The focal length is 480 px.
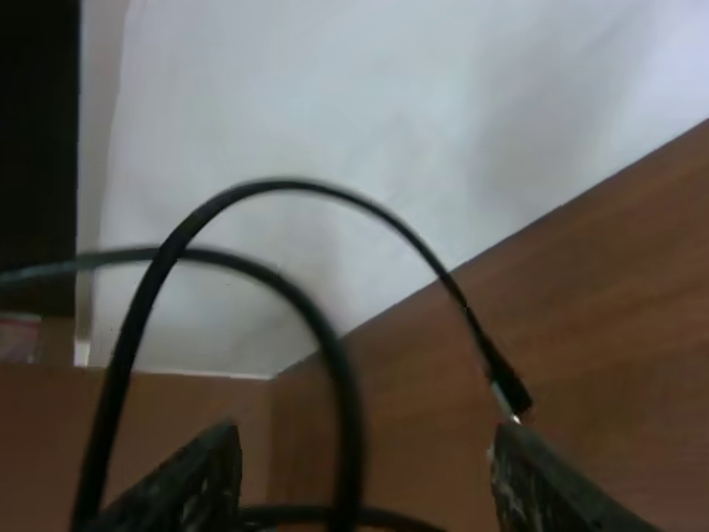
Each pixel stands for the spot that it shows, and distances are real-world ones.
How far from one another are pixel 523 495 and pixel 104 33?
29.9cm

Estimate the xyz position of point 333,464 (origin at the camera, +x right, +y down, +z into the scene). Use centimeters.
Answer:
(-3.2, 30.2, 72.9)

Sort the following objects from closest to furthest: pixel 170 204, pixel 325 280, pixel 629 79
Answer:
pixel 629 79
pixel 170 204
pixel 325 280

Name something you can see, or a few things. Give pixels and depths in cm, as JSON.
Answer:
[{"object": "white wall", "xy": [415, 120], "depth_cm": 32.6}]

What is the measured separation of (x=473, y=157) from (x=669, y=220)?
5.87 inches

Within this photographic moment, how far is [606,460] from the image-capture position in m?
0.35

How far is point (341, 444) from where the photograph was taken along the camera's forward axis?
0.72 meters

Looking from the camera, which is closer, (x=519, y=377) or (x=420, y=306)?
(x=519, y=377)

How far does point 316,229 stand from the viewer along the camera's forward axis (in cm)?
46.0

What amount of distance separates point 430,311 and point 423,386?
0.09 metres

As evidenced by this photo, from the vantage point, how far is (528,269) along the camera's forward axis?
0.45 meters

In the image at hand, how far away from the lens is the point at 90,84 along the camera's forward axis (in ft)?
0.98

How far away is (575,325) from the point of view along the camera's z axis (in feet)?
1.29

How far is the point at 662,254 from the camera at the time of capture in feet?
1.12

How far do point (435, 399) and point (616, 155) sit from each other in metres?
0.32

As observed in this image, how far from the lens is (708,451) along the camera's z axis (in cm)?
29.3

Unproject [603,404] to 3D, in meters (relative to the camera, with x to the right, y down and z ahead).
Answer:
(0.191, 0.106, 0.360)

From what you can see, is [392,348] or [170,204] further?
[392,348]
